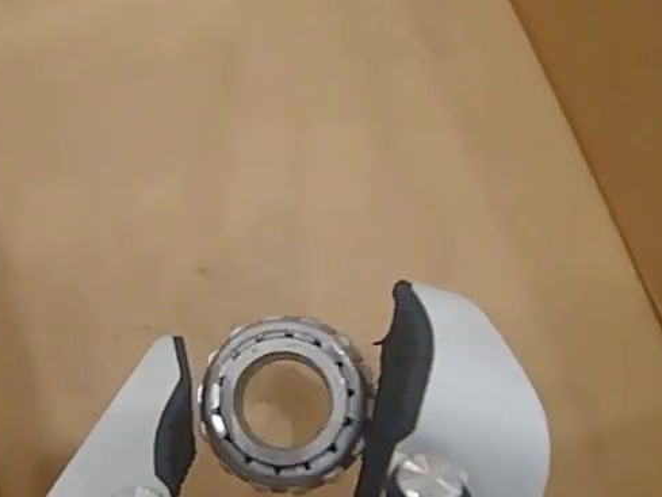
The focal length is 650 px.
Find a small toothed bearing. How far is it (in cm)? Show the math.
Location: (245, 454)
Endpoints: (284, 317), (284, 490)
Span in pixels = 490 - 317 = 173 px
True span ≈ 3.2 cm
Depth = focal length · true span / span in pixels = 650 · 3.2 / 173 = 12.0 cm
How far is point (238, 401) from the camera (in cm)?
12.2
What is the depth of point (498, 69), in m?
0.196
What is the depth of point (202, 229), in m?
0.191
